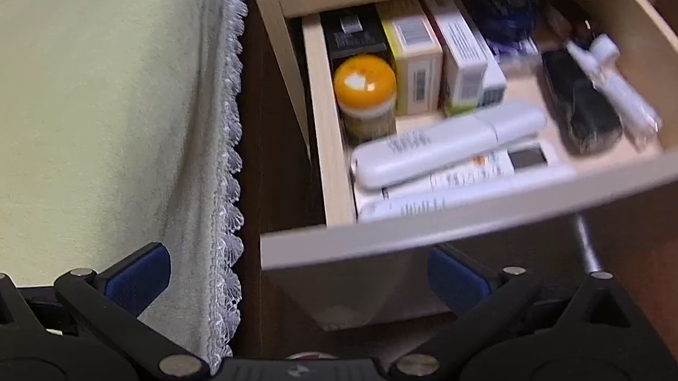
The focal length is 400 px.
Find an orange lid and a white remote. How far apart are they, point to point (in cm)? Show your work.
Orange lid: at (363, 82), depth ~ 26.7 cm
White remote: at (394, 160), depth ~ 27.4 cm
Difference across the image ~ 5.7 cm
Depth difference = 27.4 - 26.7 = 0.7 cm
Total distance = sqrt(difference across the image**2 + depth difference**2) = sqrt(5.7**2 + 0.7**2) = 5.7 cm
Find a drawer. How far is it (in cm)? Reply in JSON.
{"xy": [351, 272], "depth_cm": 16.1}
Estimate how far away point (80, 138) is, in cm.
33.1
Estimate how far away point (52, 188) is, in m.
0.30
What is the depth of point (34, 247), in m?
0.27
